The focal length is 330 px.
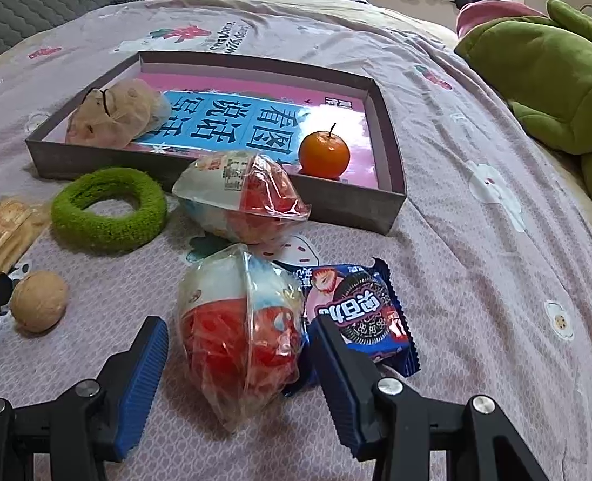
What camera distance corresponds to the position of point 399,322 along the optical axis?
0.152m

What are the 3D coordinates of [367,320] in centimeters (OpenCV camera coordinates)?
(3.4, 3.7, 15.0)

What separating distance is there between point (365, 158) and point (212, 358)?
23.1cm

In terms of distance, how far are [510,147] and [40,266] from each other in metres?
0.518

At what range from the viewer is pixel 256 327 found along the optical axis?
0.336 ft

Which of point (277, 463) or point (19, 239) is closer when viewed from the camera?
point (277, 463)

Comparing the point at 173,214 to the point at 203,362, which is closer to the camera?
the point at 203,362

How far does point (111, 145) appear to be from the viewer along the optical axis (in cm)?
22.3

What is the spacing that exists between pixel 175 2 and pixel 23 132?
0.691m

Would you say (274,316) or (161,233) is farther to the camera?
(161,233)

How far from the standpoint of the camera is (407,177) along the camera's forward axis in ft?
0.909

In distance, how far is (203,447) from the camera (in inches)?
4.32

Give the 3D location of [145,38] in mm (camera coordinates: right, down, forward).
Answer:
(-247, -357, 456)

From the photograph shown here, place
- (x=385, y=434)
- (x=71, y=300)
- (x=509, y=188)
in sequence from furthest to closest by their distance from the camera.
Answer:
(x=509, y=188)
(x=71, y=300)
(x=385, y=434)

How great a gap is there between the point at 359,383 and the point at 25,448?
3.48 inches

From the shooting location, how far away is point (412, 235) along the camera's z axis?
22.4 centimetres

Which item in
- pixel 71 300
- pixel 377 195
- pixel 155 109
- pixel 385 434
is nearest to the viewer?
pixel 385 434

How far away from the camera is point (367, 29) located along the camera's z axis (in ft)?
2.149

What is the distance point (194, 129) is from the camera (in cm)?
27.4

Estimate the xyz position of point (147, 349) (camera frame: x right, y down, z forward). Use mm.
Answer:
(-44, 34, 90)

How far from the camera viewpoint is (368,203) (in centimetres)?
21.3

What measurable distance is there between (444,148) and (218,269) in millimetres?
303

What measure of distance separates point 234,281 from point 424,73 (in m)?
0.529
